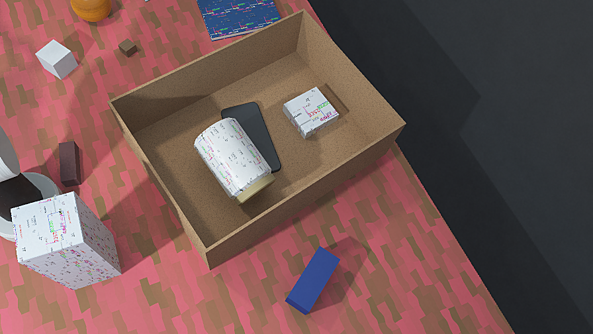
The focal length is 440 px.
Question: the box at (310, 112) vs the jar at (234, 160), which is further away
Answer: the box

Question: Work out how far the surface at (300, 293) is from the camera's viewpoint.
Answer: 27.6 in

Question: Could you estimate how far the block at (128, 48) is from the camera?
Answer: 34.9 in

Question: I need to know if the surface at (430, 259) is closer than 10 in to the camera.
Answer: no

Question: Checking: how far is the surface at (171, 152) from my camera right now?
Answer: 32.3 in

